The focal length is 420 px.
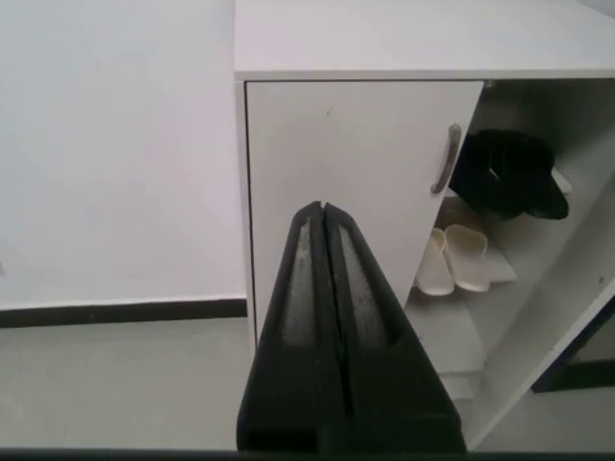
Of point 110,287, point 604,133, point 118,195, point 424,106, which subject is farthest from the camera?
point 110,287

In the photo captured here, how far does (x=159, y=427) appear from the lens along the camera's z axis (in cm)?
84.5

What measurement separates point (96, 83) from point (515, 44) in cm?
56.8

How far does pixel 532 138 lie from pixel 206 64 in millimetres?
507

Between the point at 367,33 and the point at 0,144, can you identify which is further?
the point at 0,144

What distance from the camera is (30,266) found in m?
0.86

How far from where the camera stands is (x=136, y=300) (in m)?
0.97

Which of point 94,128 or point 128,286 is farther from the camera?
point 128,286

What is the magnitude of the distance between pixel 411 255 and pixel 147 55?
0.48 metres

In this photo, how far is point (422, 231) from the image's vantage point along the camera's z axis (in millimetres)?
545

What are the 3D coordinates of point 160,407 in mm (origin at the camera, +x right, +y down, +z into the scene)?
(-311, 377, 871)

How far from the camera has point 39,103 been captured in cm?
63.2

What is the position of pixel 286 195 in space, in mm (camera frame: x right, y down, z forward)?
(-24, -39, 466)

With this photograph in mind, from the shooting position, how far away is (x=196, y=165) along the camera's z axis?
2.429 ft

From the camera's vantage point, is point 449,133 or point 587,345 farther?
point 587,345

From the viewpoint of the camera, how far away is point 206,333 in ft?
3.27

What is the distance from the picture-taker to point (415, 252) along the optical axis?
573 mm

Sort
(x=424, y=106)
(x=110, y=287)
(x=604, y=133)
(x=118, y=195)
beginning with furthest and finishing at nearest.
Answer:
(x=110, y=287)
(x=118, y=195)
(x=604, y=133)
(x=424, y=106)

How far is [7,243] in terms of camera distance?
808mm

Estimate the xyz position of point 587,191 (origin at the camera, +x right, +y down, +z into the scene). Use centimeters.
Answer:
(38.8, -5.4, 59.9)

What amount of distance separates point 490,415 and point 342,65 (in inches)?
30.82

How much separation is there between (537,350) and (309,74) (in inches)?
24.48

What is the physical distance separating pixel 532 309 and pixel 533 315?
0.035 ft
